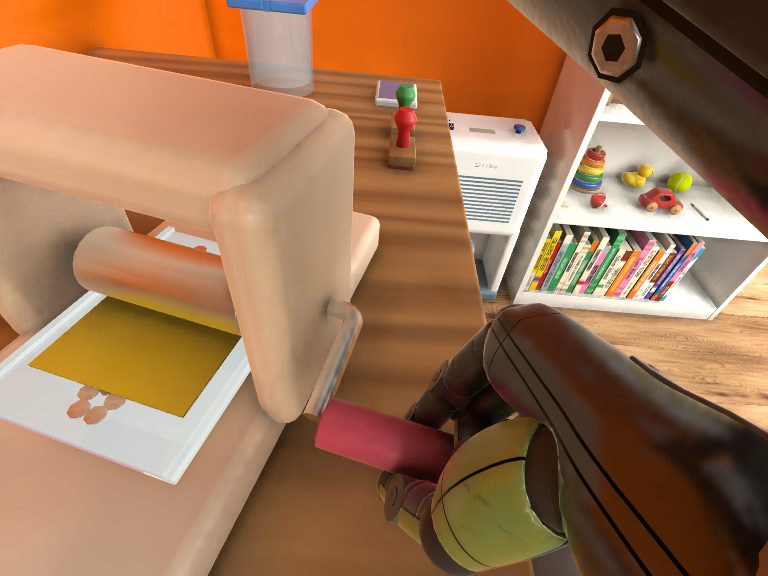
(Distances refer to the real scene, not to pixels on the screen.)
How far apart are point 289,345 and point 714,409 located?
14.0cm

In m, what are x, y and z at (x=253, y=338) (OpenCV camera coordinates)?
(-0.053, 0.020, 0.163)

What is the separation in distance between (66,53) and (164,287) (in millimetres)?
115

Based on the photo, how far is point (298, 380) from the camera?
0.194 metres

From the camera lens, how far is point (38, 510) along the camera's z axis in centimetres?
16.7

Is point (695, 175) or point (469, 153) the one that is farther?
point (695, 175)

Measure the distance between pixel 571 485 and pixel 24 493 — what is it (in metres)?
0.216

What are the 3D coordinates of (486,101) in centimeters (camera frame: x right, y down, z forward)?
(32.1, -58.4, 126.1)

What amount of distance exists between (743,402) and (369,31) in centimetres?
153.8

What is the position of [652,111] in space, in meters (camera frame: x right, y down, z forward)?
(0.018, -0.012, 0.027)

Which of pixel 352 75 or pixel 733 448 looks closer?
pixel 733 448

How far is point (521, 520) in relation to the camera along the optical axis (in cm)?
8.7

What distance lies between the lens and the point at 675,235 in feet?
4.264

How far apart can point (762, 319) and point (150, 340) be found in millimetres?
1948

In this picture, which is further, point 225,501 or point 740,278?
point 740,278

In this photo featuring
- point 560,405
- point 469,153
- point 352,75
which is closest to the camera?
point 560,405

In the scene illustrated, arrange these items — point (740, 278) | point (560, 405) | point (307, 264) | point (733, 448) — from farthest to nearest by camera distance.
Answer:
1. point (740, 278)
2. point (307, 264)
3. point (560, 405)
4. point (733, 448)

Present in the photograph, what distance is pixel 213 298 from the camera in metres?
0.206

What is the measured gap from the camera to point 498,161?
106.0 centimetres

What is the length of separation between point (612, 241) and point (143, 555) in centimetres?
138.0

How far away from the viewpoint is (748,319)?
145.5 centimetres

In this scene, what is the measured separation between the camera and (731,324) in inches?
56.26

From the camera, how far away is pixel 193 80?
0.570ft
